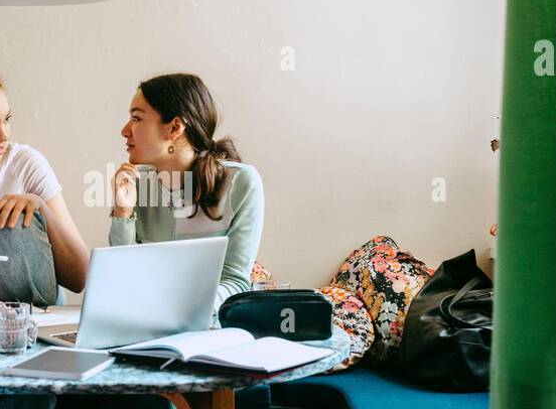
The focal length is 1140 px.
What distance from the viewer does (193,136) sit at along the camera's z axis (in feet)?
10.9

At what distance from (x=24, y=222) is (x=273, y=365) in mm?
820

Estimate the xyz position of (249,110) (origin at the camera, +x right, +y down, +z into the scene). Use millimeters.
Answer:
(-99, -318, 3866)

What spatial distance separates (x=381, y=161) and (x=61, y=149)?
1.08m

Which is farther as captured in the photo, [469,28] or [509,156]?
[469,28]

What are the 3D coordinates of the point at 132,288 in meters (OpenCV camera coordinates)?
(-0.28, 0.16, 2.19)

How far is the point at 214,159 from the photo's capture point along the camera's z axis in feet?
10.8

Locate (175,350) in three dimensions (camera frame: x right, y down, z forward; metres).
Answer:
(-0.19, 0.27, 2.11)

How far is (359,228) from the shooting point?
3.92 m

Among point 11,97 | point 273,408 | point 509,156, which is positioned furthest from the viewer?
point 11,97

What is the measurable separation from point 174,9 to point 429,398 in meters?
1.64

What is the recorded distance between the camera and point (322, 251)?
3.91m

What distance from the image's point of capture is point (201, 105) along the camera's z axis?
10.9 feet

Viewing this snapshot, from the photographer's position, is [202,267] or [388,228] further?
[388,228]

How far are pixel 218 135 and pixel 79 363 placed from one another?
185 centimetres

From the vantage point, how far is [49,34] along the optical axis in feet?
12.5

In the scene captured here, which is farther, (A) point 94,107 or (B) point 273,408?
(A) point 94,107

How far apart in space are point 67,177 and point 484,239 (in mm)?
1421

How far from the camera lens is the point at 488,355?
9.64ft

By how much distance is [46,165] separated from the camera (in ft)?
10.3

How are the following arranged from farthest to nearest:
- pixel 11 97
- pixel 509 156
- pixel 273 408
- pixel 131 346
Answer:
pixel 11 97 → pixel 273 408 → pixel 131 346 → pixel 509 156

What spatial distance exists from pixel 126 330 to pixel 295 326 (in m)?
0.39

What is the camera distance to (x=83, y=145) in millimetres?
3838
